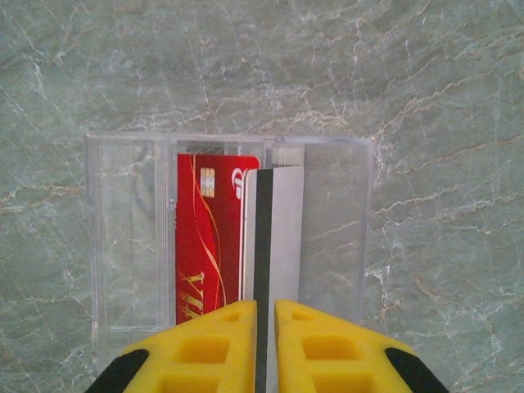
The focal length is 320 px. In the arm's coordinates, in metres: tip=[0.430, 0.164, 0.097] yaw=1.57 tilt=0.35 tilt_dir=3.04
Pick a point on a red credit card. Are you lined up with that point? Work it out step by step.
Red credit card: at (209, 237)
Where the gripper would land: (263, 280)
Gap right in the picture ≈ -0.022 m
Gap up in the picture ≈ 0.015 m
Picture right, in the arm's axes = (cos(yaw), sin(yaw)) = (cos(1.57), sin(1.57)) = (0.001, 1.000)
Picture up, in the arm's axes = (-sin(yaw), cos(yaw)) = (-1.000, 0.001)
Move = gap right × picture right + gap up × picture up = -0.022 × (0.001, 1.000) + 0.015 × (-1.000, 0.001) = (-0.015, -0.022) m
New position = tip + move = (0.430, 0.164) + (-0.015, -0.022) = (0.415, 0.142) m
Distance to move = √((-0.015)² + (-0.022)²) = 0.027 m
Lined up (within 0.02 m)? 0.027 ≥ 0.02, so no
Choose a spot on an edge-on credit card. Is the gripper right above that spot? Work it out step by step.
Edge-on credit card: at (262, 237)
Where the gripper would land: (263, 280)
Gap right in the picture ≈ -0.001 m
Gap up in the picture ≈ 0.016 m
Picture right, in the arm's axes = (cos(yaw), sin(yaw)) = (cos(1.57), sin(1.57)) = (0.001, 1.000)
Picture up, in the arm's axes = (-sin(yaw), cos(yaw)) = (-1.000, 0.001)
Move = gap right × picture right + gap up × picture up = -0.001 × (0.001, 1.000) + 0.016 × (-1.000, 0.001) = (-0.016, -0.001) m
New position = tip + move = (0.430, 0.164) + (-0.016, -0.001) = (0.414, 0.163) m
Distance to move = √((-0.016)² + (-0.001)²) = 0.016 m
Lined up (within 0.02 m)? 0.016 < 0.02, so yes
